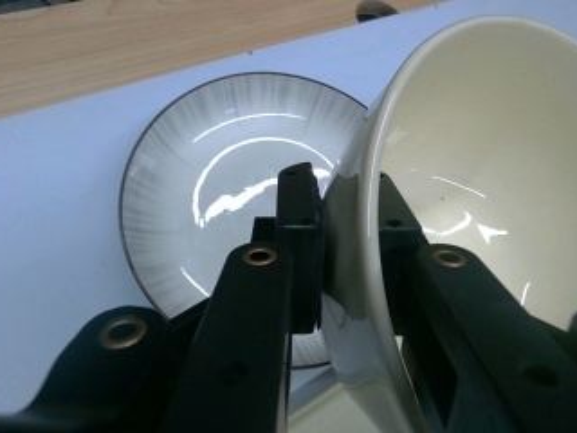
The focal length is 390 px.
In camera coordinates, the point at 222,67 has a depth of 0.287 meters.
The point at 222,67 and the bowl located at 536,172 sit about 0.230 meters from each other.
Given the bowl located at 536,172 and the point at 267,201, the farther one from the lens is the point at 267,201.
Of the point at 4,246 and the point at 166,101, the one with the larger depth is the point at 166,101.
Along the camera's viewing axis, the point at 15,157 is 0.234 meters out.
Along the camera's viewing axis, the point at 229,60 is 0.292 meters out.
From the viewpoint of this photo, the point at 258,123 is 0.262 meters away.
